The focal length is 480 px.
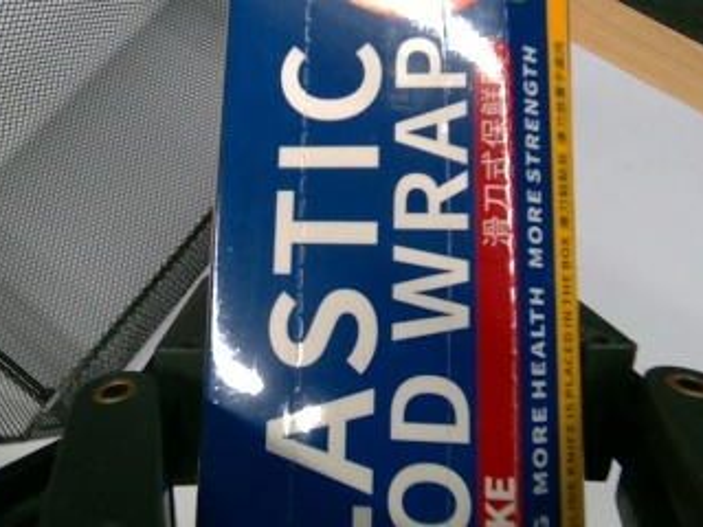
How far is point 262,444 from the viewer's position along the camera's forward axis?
6.9 cm

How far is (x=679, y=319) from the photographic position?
0.964ft

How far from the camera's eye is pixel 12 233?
286mm

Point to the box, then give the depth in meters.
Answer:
(370, 273), 0.072 meters

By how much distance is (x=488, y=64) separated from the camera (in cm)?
7.7

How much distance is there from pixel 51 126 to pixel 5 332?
0.14 m

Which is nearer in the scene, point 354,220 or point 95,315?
point 354,220

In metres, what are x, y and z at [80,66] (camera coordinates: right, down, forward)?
(-0.189, -0.137, 0.321)

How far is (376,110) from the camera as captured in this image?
7.5 centimetres

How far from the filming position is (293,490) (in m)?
0.07

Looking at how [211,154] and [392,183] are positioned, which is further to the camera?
[211,154]

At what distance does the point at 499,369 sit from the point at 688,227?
1.019 ft

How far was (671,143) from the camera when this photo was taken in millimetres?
327

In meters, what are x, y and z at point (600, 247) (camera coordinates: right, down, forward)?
(0.155, -0.010, 0.304)

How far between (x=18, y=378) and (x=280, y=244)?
0.27 meters

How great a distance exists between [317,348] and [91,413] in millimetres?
32

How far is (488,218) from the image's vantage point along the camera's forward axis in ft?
0.24

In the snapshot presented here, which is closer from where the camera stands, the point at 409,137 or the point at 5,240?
the point at 409,137
